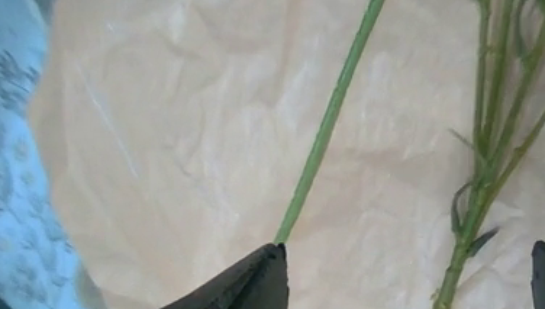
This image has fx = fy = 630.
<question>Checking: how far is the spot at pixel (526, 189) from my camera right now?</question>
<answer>roughly 24.0 cm</answer>
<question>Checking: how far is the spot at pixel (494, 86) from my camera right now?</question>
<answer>roughly 24.6 cm</answer>
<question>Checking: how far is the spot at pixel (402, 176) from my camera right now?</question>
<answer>roughly 27.5 cm</answer>
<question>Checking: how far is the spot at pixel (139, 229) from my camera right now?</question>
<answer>roughly 36.9 cm</answer>
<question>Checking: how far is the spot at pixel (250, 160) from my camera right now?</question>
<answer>roughly 32.3 cm</answer>
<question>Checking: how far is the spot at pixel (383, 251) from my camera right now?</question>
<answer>roughly 28.1 cm</answer>
